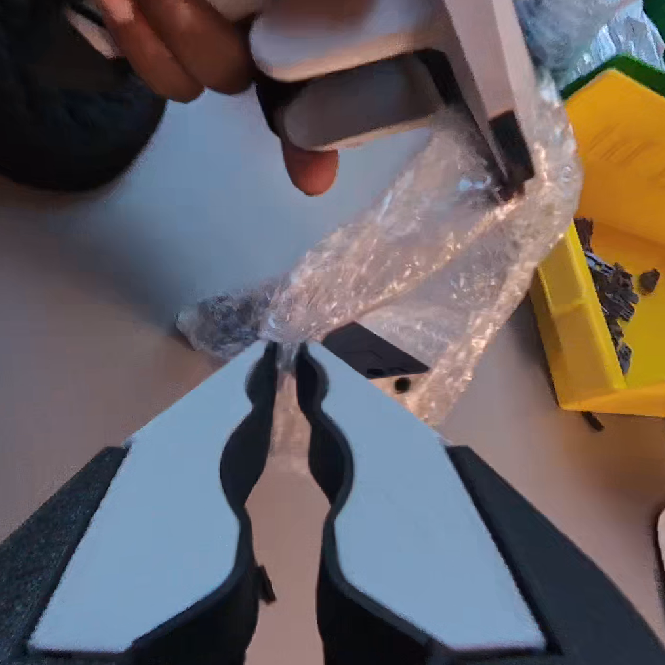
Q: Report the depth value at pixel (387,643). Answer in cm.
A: 6.4 centimetres
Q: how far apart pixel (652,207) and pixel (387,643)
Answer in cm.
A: 54.8 centimetres
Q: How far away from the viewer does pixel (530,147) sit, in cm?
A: 13.3 centimetres
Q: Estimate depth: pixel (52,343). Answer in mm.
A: 214 millimetres
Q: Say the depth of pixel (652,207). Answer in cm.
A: 51.5 centimetres
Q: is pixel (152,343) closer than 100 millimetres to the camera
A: no
